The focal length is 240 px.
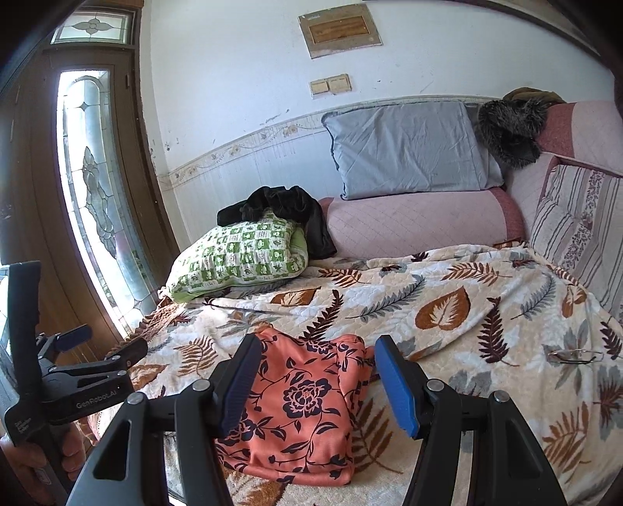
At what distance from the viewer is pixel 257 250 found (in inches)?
27.58

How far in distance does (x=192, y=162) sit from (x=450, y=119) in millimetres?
1243

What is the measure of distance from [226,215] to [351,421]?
0.752 metres

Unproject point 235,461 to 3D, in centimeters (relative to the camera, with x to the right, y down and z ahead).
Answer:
(-10.9, 25.3, 23.6)

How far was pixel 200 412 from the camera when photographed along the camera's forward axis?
0.214 feet

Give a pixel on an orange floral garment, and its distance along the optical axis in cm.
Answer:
[303,401], 29.7 cm

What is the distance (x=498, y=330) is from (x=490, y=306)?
6.7 centimetres

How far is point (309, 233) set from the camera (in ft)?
2.645

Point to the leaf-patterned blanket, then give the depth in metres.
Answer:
[467, 350], 0.357 metres

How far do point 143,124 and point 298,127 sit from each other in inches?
37.00

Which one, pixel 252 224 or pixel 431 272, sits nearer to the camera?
pixel 431 272

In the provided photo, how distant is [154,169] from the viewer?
3.382ft

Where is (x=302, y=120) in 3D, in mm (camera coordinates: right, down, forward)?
(-57, -658, 876)

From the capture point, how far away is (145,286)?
1013mm

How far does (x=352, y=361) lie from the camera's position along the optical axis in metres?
0.323

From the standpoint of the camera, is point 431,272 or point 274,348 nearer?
point 274,348

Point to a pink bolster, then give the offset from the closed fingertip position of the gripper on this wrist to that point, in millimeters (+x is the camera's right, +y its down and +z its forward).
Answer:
(420, 225), offset (328, -188, 564)

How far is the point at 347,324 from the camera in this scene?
1.705 feet

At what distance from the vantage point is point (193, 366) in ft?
1.505

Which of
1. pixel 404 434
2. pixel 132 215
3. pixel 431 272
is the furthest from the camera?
pixel 132 215
